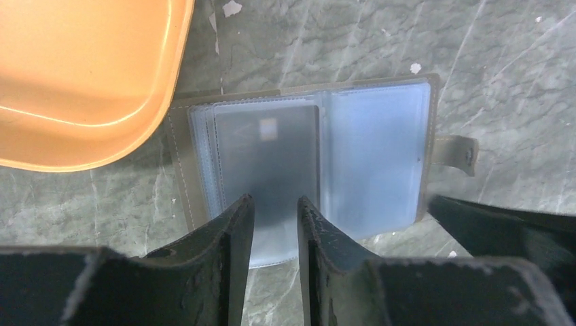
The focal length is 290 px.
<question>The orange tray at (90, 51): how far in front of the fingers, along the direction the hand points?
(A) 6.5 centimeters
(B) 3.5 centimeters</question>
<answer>B</answer>
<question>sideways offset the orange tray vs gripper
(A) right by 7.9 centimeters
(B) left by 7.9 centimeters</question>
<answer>B</answer>
